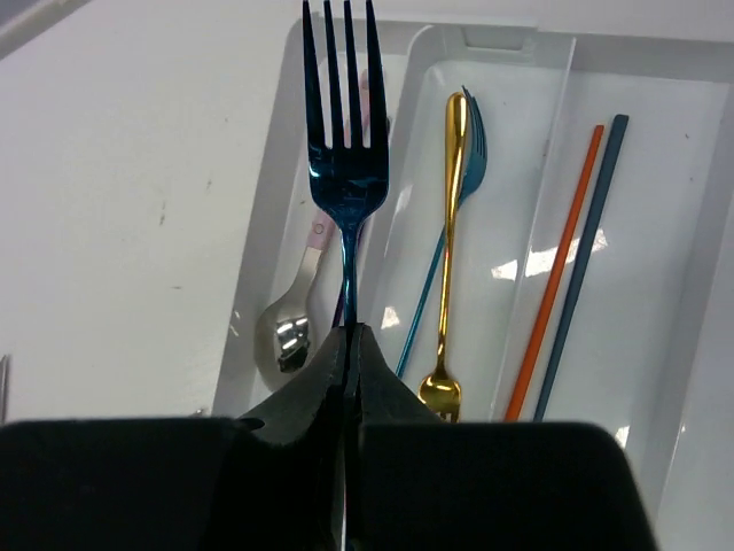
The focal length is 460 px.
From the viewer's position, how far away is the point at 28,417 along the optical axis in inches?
13.56

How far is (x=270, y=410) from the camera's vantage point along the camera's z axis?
83 millimetres

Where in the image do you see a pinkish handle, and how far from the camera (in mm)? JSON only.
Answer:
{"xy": [287, 333], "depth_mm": 275}

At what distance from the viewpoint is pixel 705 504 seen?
0.712 ft

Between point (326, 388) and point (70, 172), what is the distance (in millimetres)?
350

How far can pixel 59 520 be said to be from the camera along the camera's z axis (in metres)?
0.030

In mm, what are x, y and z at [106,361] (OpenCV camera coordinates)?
(-191, 60, 327)

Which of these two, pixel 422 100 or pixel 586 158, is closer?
pixel 586 158

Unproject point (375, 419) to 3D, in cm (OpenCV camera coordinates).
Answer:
(0.1, 2.4, 7.6)

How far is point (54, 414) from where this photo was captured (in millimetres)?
338

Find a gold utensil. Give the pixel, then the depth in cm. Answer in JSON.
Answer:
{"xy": [450, 230], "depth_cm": 25.1}

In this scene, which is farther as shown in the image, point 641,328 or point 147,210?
point 147,210

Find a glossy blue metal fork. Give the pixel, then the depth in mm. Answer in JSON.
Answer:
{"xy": [344, 172], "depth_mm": 131}

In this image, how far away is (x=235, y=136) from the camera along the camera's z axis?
0.305m

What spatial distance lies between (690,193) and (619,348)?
0.086 m

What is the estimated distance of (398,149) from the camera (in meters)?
0.263

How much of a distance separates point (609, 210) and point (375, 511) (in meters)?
0.247

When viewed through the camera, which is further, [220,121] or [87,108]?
[87,108]

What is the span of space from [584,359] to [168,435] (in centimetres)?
24.2

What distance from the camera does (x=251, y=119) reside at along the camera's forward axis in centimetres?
30.3
